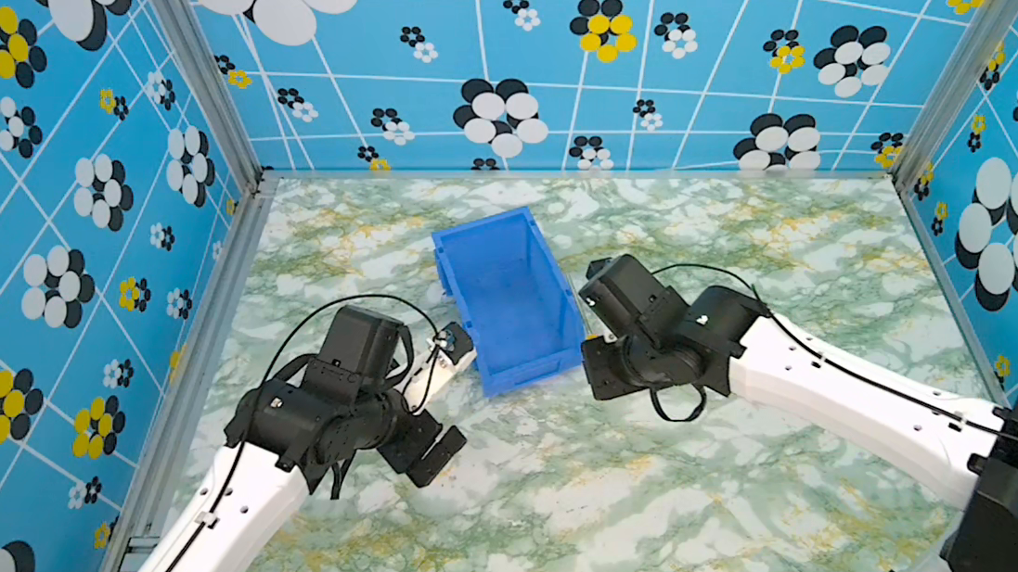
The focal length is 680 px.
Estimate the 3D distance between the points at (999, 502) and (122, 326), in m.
0.963
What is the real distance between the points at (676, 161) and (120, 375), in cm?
93.6
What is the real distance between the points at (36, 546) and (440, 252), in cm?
56.8
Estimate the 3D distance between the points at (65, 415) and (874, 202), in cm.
122.5
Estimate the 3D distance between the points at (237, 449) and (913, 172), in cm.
117.5
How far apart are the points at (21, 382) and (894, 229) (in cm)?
123.5
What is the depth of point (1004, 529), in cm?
42.7
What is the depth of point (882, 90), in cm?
112.4
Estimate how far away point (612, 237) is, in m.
1.137
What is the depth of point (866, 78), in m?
1.107
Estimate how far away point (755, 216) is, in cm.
117.0
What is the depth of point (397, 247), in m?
1.126
